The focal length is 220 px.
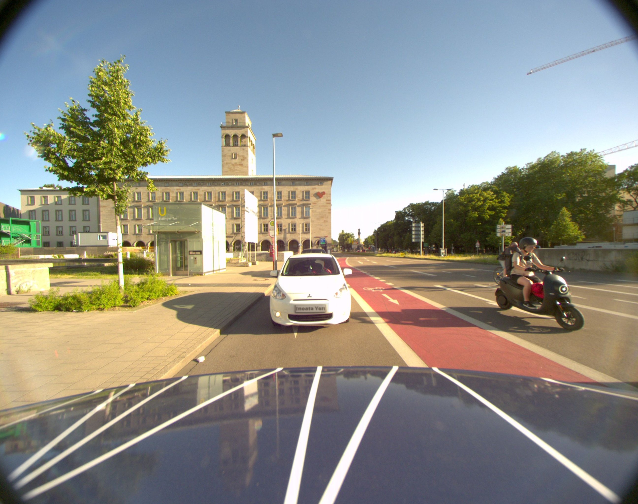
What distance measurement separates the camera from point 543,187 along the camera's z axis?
54771mm

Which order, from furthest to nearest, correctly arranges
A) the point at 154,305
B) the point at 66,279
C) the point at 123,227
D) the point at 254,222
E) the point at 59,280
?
the point at 123,227 > the point at 254,222 > the point at 66,279 > the point at 59,280 > the point at 154,305

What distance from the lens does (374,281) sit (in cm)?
1109

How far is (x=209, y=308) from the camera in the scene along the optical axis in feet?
20.5

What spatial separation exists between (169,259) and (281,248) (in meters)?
48.2

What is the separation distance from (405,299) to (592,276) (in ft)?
33.7

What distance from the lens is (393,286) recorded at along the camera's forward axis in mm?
9734

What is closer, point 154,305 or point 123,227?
point 154,305

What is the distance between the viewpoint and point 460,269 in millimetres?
15302

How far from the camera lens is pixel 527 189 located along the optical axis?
59.7 m

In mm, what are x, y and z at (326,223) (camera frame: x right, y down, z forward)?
(1558, -7984, 57613)

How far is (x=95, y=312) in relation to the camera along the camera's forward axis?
5.45 metres

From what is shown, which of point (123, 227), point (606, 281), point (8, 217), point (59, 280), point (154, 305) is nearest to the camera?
point (154, 305)

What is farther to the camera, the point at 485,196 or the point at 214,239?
the point at 485,196

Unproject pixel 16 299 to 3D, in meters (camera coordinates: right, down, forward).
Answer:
(-9.62, 1.42, 7.10)

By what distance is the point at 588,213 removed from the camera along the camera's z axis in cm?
5120

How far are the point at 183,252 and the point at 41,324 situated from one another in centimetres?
890

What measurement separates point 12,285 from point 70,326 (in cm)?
507

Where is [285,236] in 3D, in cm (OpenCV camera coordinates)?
(-884, -457, 5756)

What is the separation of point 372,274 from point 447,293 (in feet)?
21.7

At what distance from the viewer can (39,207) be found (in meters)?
59.9

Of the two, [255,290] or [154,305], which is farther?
[255,290]

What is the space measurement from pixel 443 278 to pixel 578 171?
72782 mm
